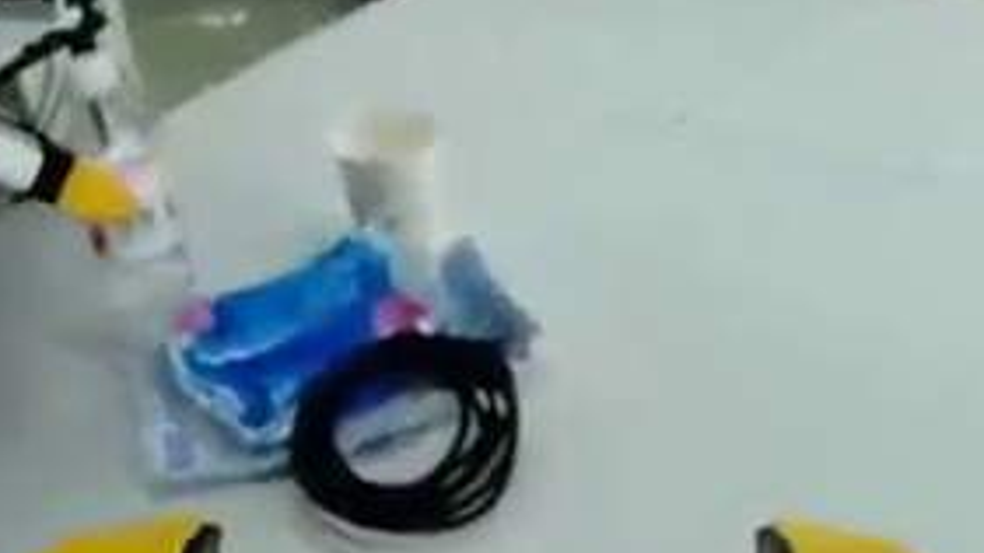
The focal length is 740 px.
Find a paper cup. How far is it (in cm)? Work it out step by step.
Pixel: (383, 148)
Edge pixels: (346, 185), (440, 174)
Apparent span = √((440 - 346)² + (185 - 174)²) = 95 px
True span ≈ 5.6 cm
Depth = focal length × true span / apparent span = 740 × 5.6 / 95 = 43.6 cm
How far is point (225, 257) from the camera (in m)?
0.504
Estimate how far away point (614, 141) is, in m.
0.589
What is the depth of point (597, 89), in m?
0.684
